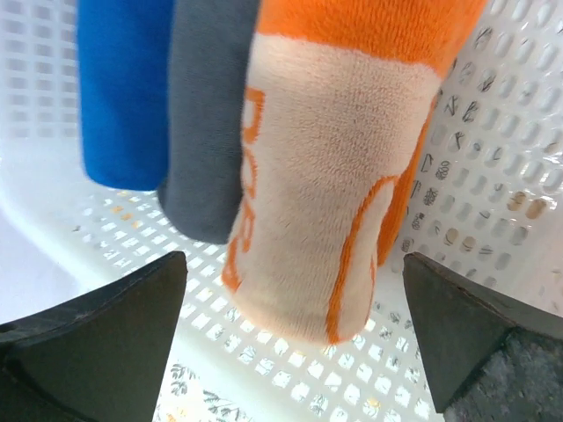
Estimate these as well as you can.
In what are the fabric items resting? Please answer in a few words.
A white perforated plastic basket
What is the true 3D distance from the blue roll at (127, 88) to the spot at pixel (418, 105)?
0.159 metres
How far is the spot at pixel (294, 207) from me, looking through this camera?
0.154 metres
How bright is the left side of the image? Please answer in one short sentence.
The left side is very bright and looks washed out.
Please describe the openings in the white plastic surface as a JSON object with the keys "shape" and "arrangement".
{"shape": "elongated with rounded ends", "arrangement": "regular rows"}
